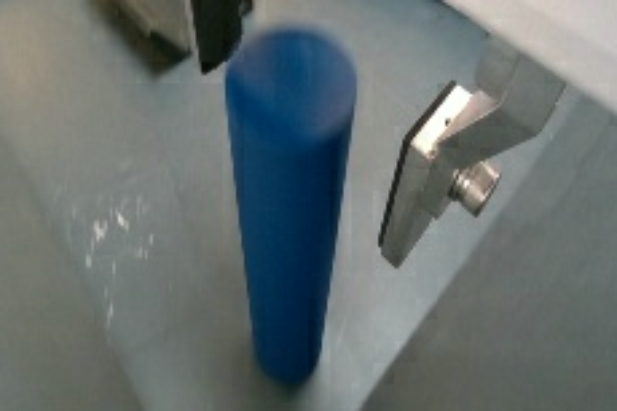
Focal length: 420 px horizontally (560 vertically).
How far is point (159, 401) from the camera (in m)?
0.232
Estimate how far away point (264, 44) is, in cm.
13.2
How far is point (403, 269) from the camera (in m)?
0.267
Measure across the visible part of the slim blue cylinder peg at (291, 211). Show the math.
Actual size ≈ 14.9 cm
Edges: (291, 28), (291, 382)
Size in the image = 382 - 28 = 354 px
